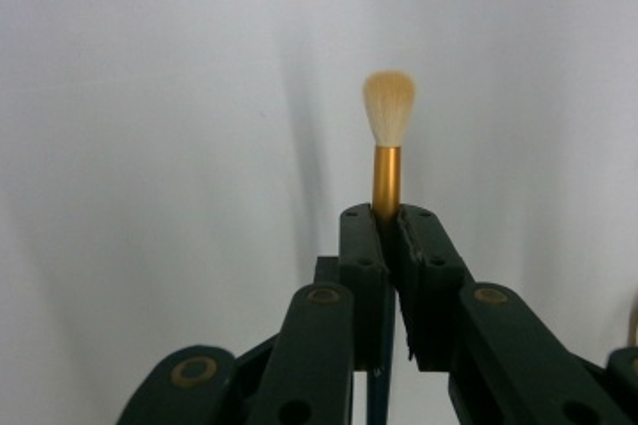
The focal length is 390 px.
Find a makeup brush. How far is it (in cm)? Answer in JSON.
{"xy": [387, 87], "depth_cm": 7.7}
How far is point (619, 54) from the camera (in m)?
0.14
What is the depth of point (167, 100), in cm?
13.1
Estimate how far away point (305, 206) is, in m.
0.15
